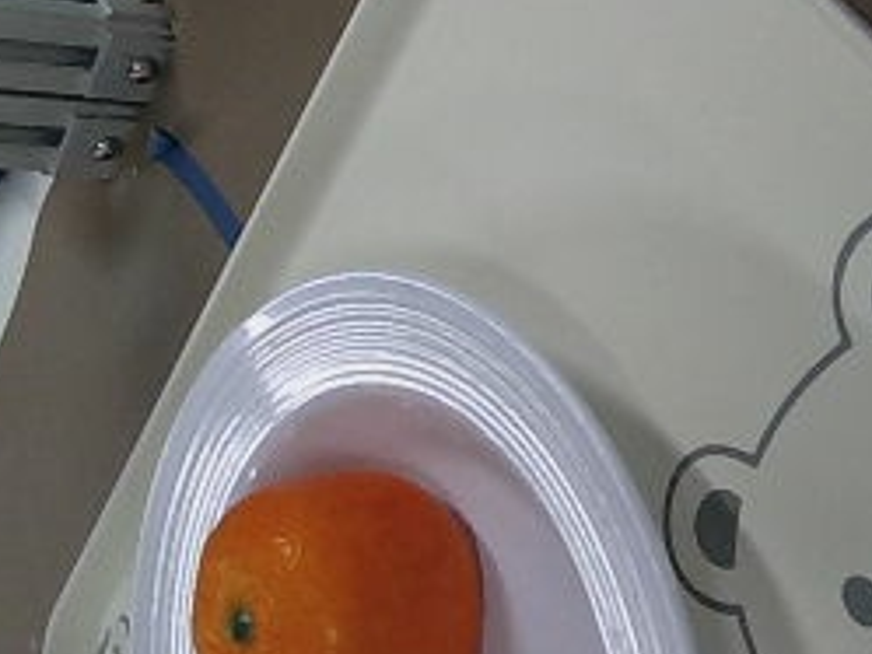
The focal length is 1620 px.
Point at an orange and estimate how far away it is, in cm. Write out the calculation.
Position in the image: (337, 585)
Edge pixels: (194, 617), (481, 617)
Size in pixels = 481 - 194 = 287 px
Actual size: about 7.0 cm
Distance from the camera = focal length * actual size / size in pixels = 1620 * 7.0 / 287 = 39.5 cm
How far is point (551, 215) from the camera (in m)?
0.393
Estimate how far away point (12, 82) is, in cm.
50.5
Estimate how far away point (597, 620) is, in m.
0.377
